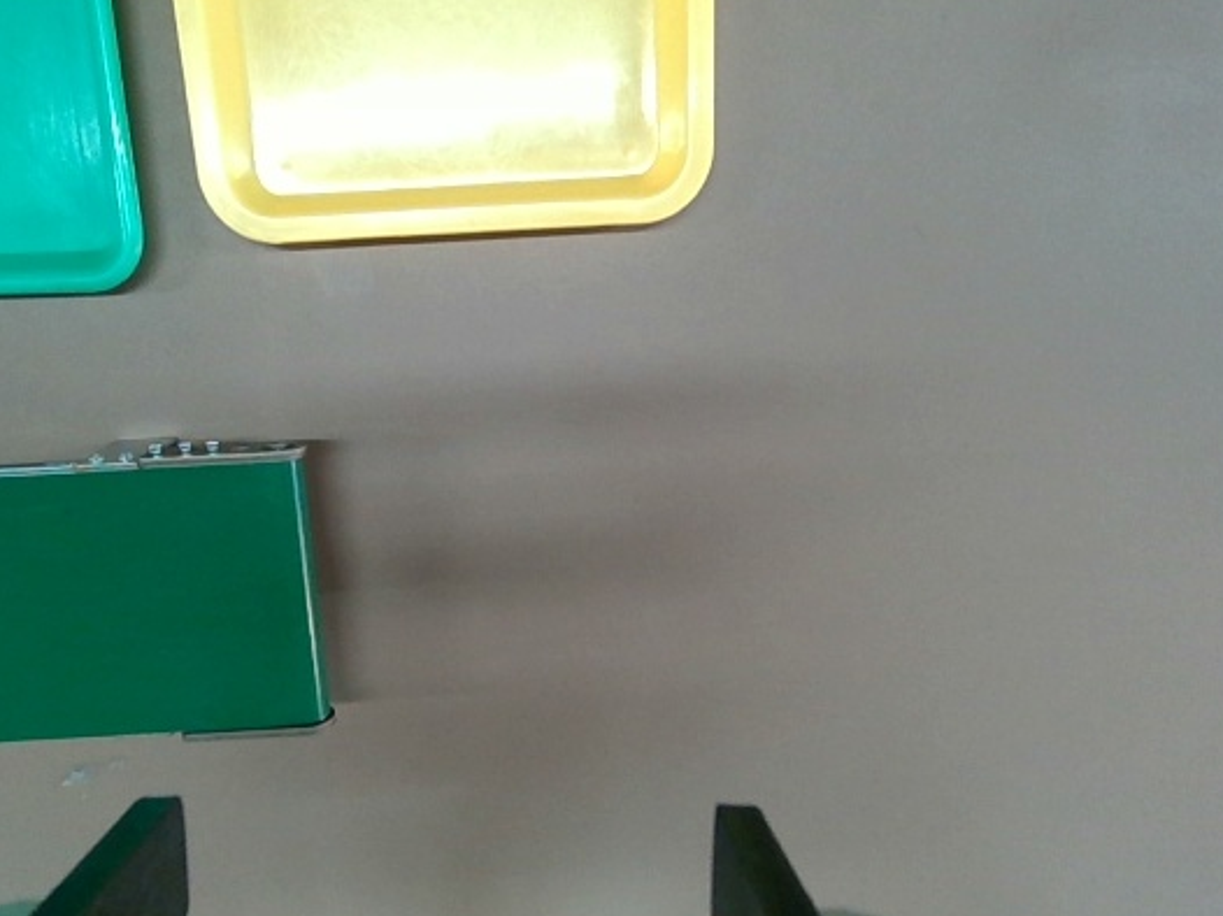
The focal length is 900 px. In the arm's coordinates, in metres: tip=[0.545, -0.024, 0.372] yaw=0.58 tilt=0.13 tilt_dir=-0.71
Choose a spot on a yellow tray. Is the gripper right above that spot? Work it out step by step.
Yellow tray: pixel (389, 87)
Spot straight below the gripper: (469, 448)
Error right in the picture ≈ -0.037 m
Error up in the picture ≈ 0.197 m
Picture right, in the arm's axes = (cos(yaw), sin(yaw)) = (cos(0.58), sin(0.58)) = (0.836, 0.548)
Picture up, in the arm's axes = (-sin(yaw), cos(yaw)) = (-0.548, 0.836)
Move = error right * picture right + error up * picture up = -0.037 * (0.836, 0.548) + 0.197 * (-0.548, 0.836) = (-0.139, 0.144) m
New position = tip + move = (0.545, -0.024) + (-0.139, 0.144) = (0.406, 0.120) m
Length of the move = sqrt((-0.139)^2 + 0.144^2) = 0.200 m
Lined up (within 0.02 m)? 0.200 >= 0.02, so no
